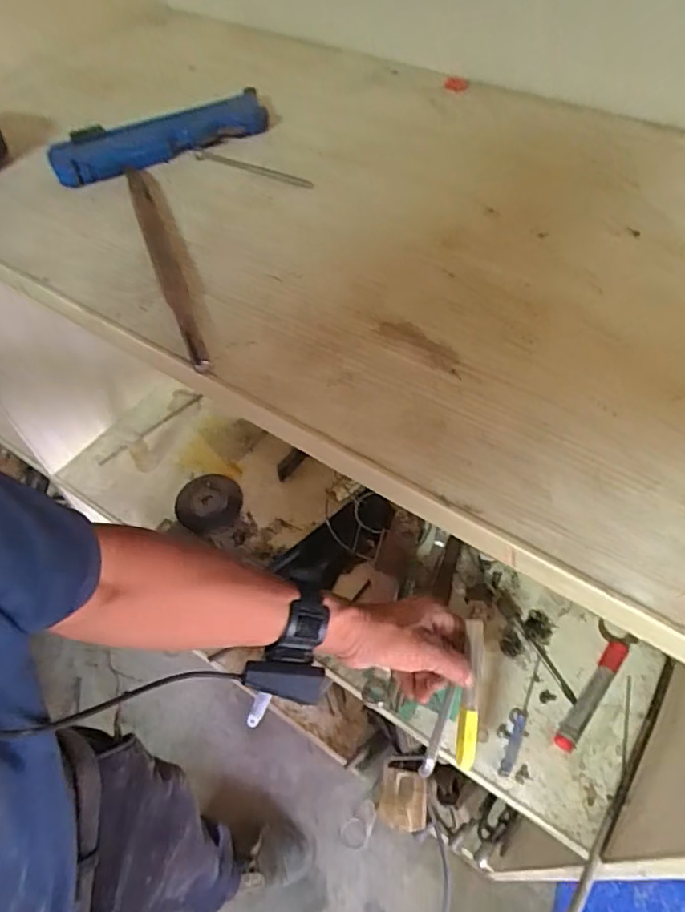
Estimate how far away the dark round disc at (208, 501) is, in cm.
79.4
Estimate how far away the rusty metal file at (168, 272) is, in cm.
36.4
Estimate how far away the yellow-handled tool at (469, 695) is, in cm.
55.1
